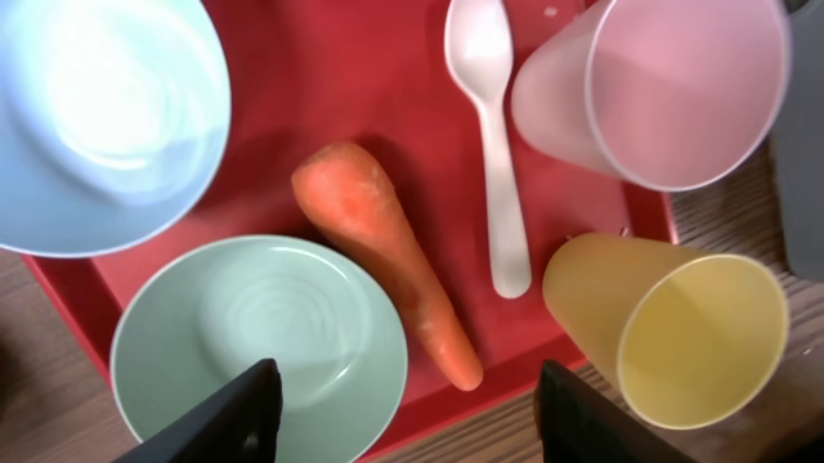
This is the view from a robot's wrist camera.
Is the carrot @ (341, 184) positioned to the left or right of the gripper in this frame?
left
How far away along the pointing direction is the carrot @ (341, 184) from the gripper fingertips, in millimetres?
about 87 millimetres
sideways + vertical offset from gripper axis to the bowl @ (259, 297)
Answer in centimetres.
left by 7.6 centimetres, then down by 4.9 centimetres
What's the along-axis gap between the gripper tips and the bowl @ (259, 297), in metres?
about 0.103 metres
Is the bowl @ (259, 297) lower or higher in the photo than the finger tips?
higher
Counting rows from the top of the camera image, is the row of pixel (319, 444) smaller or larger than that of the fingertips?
larger
